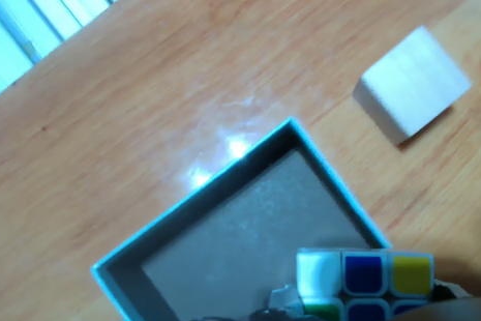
(1) I need the width of the block at pixel (413, 83).
Solution: About 0.062 meters.
